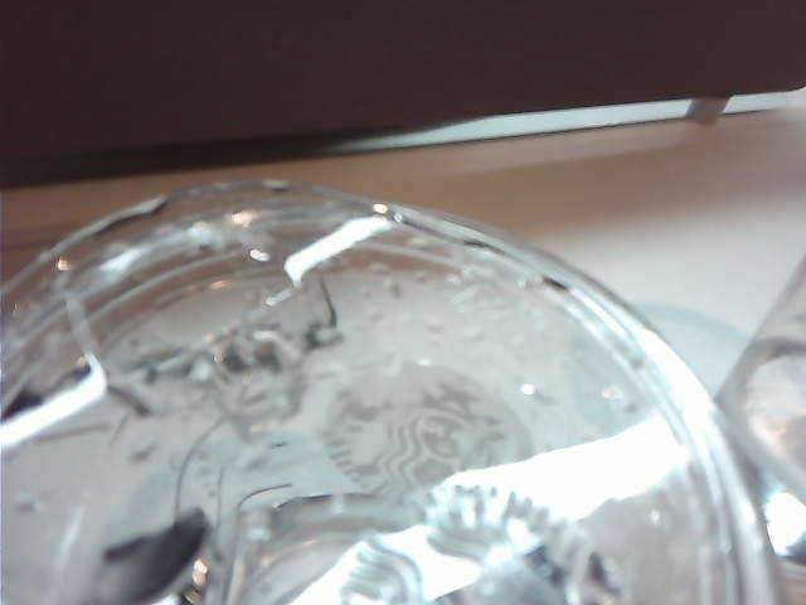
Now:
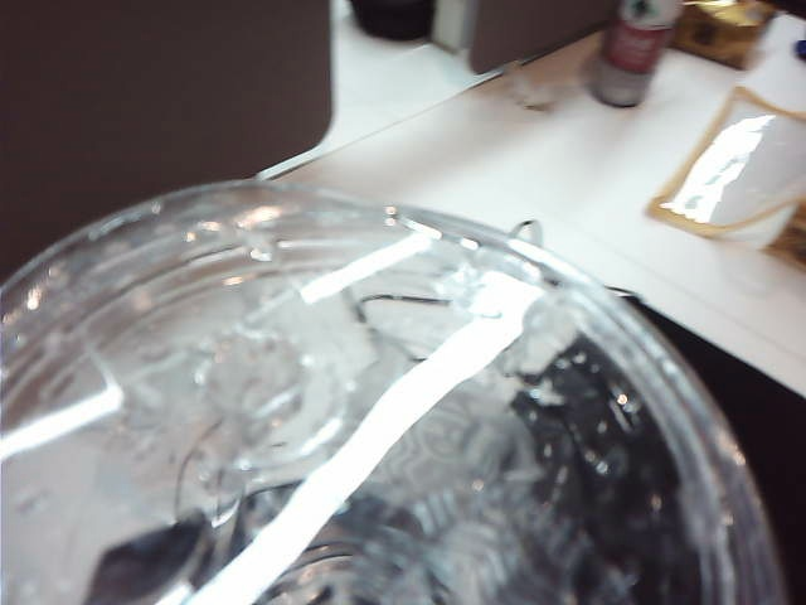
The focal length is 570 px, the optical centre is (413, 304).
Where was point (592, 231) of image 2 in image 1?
out of view
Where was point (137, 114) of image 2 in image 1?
out of view
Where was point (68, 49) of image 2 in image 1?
out of view
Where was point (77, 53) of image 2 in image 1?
out of view
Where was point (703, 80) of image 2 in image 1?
out of view
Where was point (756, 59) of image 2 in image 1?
out of view
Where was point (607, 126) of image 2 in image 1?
out of view
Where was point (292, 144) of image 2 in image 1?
[788, 76]
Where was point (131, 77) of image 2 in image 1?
out of view
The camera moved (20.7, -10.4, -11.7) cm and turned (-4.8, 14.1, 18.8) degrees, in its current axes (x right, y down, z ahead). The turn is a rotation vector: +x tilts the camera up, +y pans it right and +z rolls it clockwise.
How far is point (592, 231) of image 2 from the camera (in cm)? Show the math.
Same point in image 1: out of view, so can't triangulate
Depth by eye: about 54.8 cm
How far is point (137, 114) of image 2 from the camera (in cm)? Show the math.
Same point in image 1: out of view, so can't triangulate
Depth by eye: about 42.6 cm
